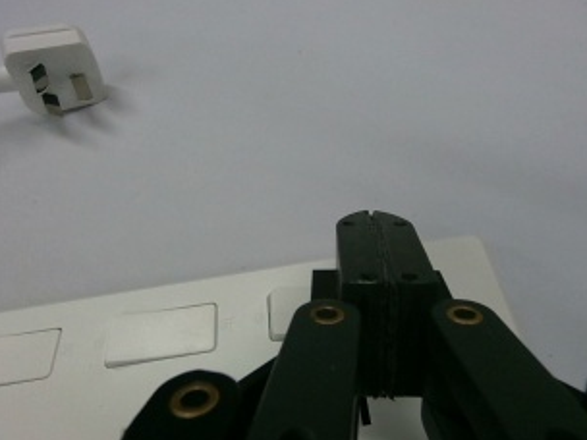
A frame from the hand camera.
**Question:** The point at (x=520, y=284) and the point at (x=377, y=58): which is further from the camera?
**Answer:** point at (x=377, y=58)

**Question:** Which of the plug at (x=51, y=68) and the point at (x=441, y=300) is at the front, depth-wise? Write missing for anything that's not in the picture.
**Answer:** point at (x=441, y=300)

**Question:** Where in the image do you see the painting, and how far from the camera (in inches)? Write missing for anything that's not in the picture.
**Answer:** missing

